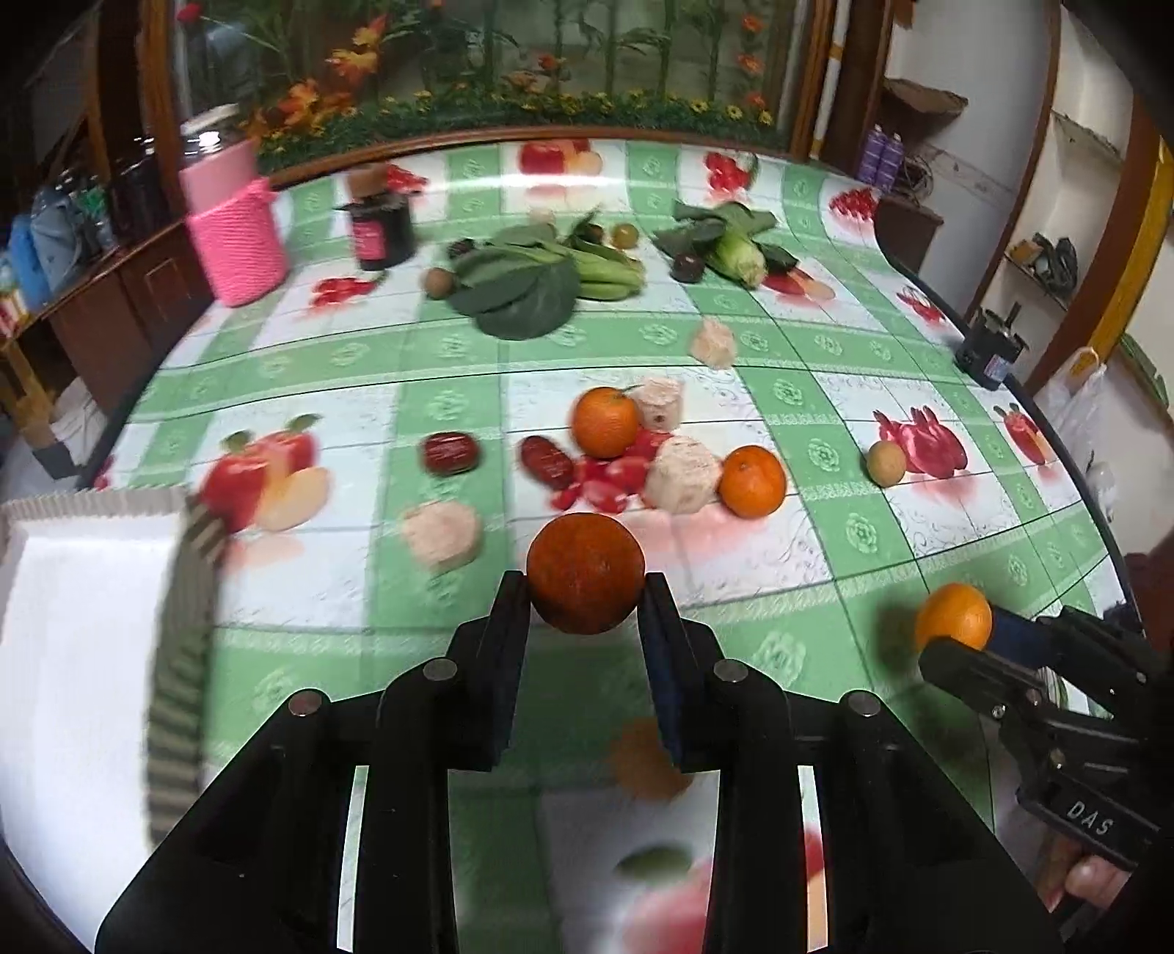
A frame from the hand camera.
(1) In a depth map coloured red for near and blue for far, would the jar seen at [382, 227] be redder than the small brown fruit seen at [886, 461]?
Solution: No.
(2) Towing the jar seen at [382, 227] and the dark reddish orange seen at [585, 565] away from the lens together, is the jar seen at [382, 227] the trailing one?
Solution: No.
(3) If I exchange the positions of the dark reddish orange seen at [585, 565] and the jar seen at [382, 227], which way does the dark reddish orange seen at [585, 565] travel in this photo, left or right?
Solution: Left.
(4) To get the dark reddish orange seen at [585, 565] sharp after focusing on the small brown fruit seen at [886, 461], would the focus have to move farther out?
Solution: No.
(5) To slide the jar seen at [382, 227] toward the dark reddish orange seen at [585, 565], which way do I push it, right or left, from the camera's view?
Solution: Right.
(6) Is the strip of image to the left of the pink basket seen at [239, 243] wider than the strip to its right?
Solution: No.
